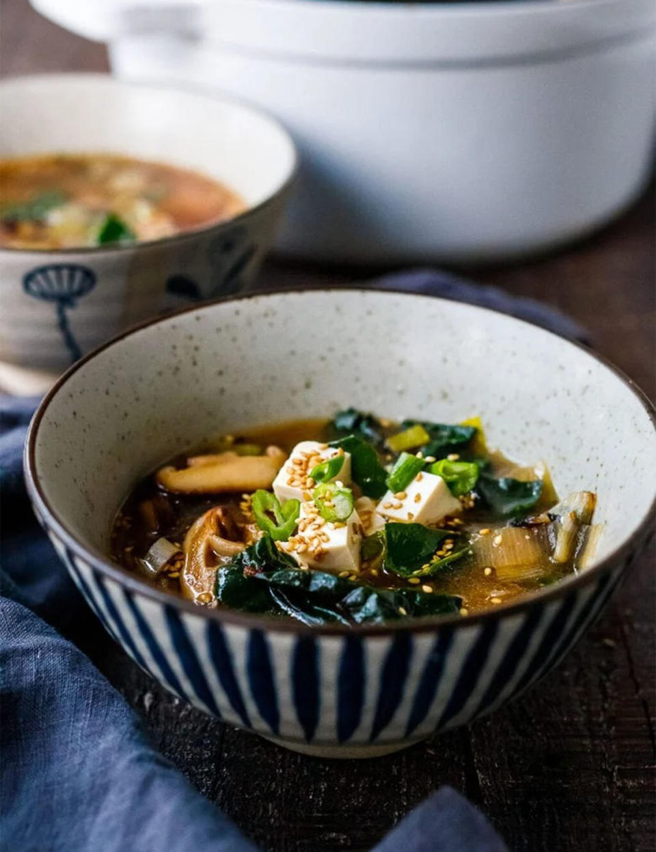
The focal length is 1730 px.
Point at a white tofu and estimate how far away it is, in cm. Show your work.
Pixel: (421, 502)
Edges: (377, 509), (456, 498)
Size in the image = √((456 − 377)² + (509 − 498)²) = 80 px
Actual size ≈ 2.1 cm
Depth = focal length × actual size ÷ size in the image = 1730 × 2.1 ÷ 80 = 45.4 cm
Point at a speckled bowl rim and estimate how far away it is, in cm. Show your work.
Pixel: (296, 626)
Edges: (27, 481), (650, 524)
Size in the image = √((650 − 27)² + (524 − 481)²) = 624 px
Actual size ≈ 13.6 cm
Depth = focal length × actual size ÷ size in the image = 1730 × 13.6 ÷ 624 = 37.7 cm
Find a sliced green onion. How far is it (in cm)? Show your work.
Pixel: (278, 512)
Edges: (253, 494), (292, 532)
Size in the image = √((292 − 253)² + (532 − 494)²) = 54 px
Actual size ≈ 1.4 cm
Depth = focal length × actual size ÷ size in the image = 1730 × 1.4 ÷ 54 = 44.9 cm
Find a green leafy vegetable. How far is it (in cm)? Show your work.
Pixel: (326, 598)
Edges: (216, 588), (459, 608)
Size in the image = √((459 − 216)² + (608 − 588)²) = 244 px
Actual size ≈ 5.8 cm
Depth = focal length × actual size ÷ size in the image = 1730 × 5.8 ÷ 244 = 41.1 cm
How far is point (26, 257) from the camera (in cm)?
54.2
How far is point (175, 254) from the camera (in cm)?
56.3
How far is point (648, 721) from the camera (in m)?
0.448
